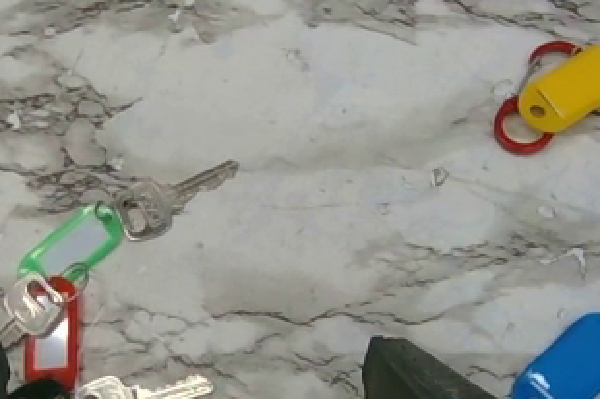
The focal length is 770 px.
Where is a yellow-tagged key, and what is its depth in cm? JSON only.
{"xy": [595, 76], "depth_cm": 28.6}
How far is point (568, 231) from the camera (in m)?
0.28
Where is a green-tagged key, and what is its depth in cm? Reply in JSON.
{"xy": [88, 237], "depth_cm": 31.3}
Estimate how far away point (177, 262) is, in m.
0.30
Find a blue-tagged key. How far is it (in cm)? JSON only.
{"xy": [577, 367], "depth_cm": 25.9}
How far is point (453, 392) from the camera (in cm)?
11.0
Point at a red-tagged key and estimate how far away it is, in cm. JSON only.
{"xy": [53, 357], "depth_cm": 29.8}
